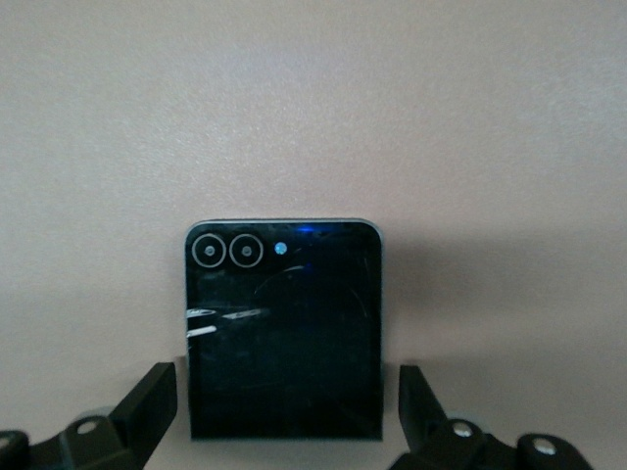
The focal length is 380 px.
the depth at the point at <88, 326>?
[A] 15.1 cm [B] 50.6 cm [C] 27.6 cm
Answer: A
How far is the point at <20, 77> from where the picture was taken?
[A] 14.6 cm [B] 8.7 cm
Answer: A
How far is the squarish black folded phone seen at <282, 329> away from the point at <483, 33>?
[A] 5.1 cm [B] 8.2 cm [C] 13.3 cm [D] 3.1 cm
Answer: C
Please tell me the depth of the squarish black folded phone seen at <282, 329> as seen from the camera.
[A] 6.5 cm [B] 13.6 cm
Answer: B
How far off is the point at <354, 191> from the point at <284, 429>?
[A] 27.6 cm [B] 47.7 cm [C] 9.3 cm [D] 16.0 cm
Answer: C
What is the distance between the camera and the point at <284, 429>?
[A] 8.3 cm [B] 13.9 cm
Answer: B
